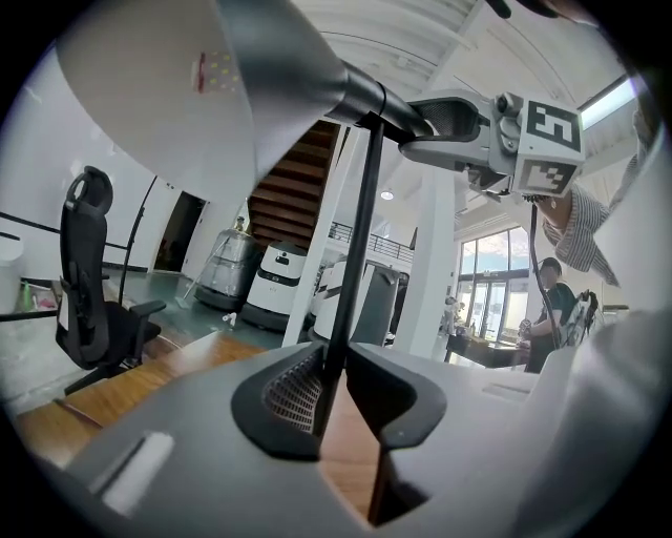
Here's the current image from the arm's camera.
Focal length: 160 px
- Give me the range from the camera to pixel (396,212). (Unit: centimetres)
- 653.3 centimetres
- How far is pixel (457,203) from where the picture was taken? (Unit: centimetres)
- 509.3 centimetres
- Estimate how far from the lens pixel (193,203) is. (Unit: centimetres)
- 279.4 centimetres
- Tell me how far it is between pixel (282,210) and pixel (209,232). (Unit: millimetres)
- 1904 millimetres
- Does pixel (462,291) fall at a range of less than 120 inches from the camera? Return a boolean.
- False
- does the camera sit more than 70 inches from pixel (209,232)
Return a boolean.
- True
